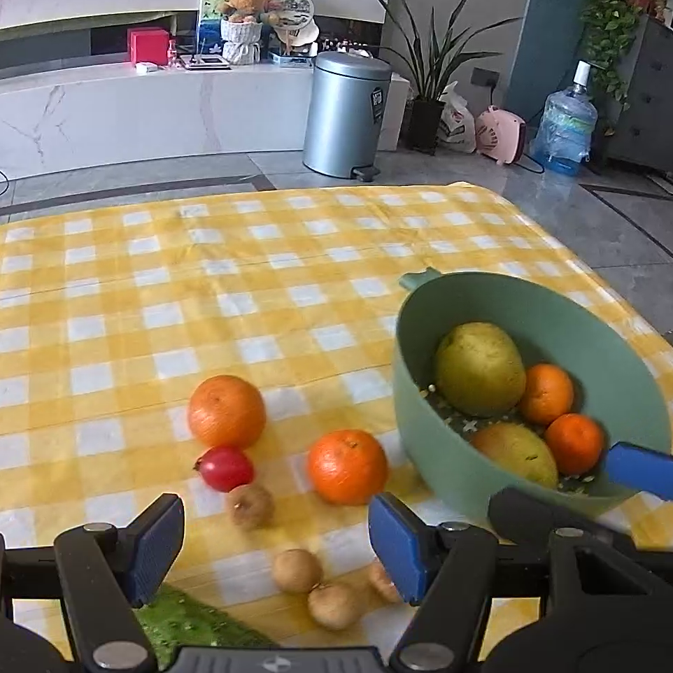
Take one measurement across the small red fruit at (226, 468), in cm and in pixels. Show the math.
Actual span ~ 3.0 cm
Endpoints: (202, 481), (249, 458)
Span in pixels = sqrt((249 - 202)**2 + (481 - 458)**2) = 52 px
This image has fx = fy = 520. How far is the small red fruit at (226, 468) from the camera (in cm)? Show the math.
Distance = focal length * actual span / span in pixels = 520 * 3.0 / 52 = 30.0 cm
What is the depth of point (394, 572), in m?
0.119
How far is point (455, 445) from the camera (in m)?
0.245
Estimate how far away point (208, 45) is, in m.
1.577
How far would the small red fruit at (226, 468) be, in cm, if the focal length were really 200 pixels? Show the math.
Distance = focal length * actual span / span in pixels = 200 * 3.0 / 52 = 11.5 cm
